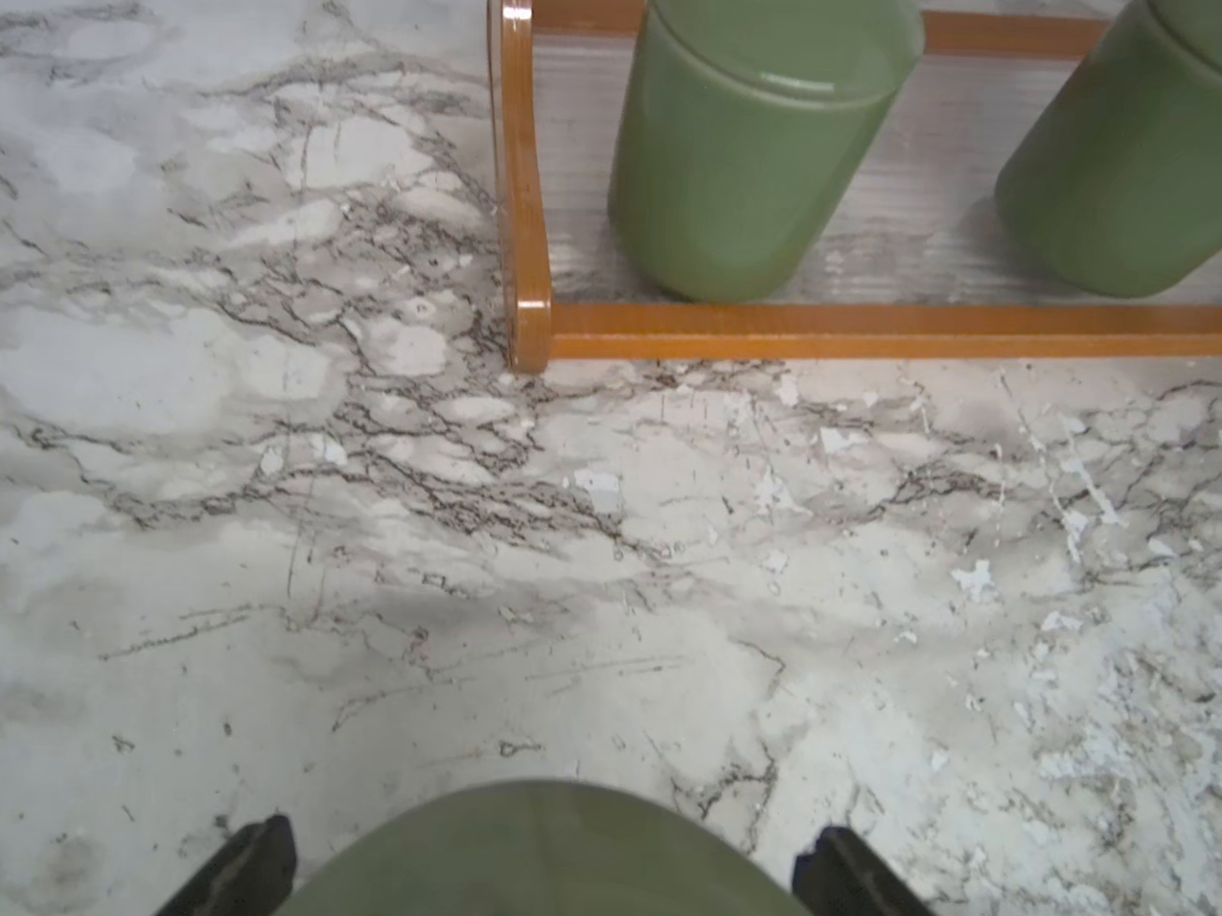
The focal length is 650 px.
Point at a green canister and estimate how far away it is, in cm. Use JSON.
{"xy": [783, 38], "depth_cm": 15.7}
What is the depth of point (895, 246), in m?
0.259
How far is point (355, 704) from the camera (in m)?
0.175
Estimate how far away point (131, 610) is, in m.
0.180
